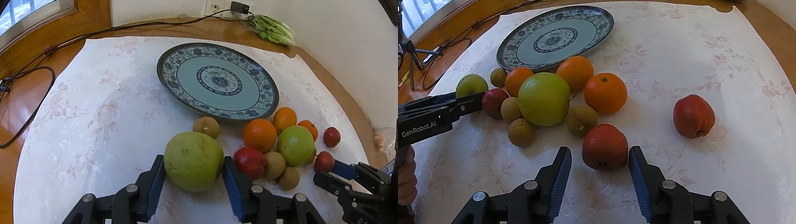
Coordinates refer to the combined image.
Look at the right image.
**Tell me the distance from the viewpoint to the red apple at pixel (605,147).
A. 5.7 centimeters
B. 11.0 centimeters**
B

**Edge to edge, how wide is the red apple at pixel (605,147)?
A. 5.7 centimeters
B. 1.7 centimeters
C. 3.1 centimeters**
C

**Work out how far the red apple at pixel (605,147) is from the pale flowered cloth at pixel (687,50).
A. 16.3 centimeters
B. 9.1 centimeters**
A

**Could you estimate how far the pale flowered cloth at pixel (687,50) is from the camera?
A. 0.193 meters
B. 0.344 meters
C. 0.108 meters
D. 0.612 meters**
A

